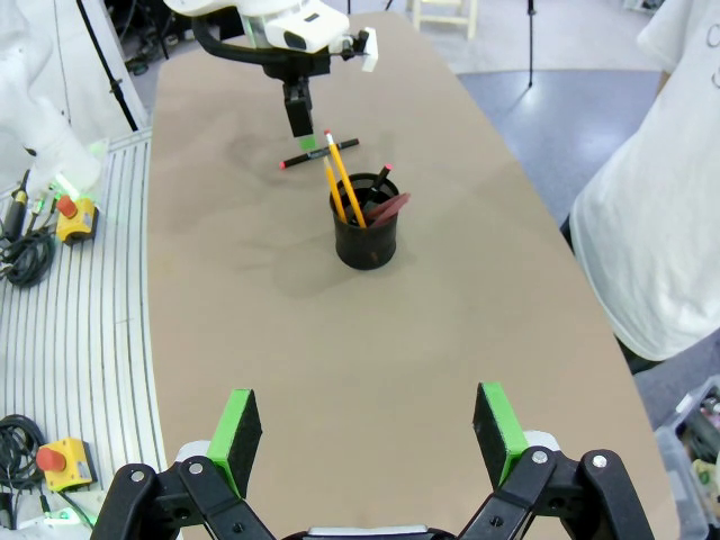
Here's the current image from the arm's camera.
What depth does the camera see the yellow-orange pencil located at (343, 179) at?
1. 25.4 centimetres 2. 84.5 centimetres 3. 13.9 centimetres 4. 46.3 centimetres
4
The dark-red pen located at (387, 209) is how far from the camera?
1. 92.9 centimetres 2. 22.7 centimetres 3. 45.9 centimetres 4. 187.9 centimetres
3
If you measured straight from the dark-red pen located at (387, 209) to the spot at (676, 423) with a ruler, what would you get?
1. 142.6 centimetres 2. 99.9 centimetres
1
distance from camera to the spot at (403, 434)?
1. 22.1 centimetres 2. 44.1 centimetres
2
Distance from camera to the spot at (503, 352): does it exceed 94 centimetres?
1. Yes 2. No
2
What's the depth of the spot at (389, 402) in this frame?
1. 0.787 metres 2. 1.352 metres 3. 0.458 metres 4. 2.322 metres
3
